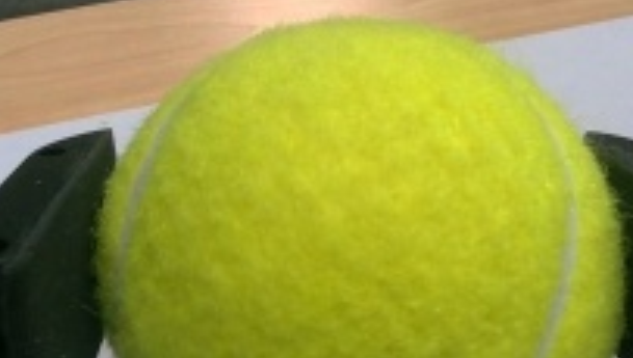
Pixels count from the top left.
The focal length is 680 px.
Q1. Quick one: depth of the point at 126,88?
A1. about 33.2 cm

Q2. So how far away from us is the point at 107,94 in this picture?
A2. about 33.0 cm

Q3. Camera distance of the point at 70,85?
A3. about 33.4 cm

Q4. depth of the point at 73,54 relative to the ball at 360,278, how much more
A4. about 29.0 cm

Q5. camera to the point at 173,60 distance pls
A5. about 34.4 cm

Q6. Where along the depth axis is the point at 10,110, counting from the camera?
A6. about 32.3 cm

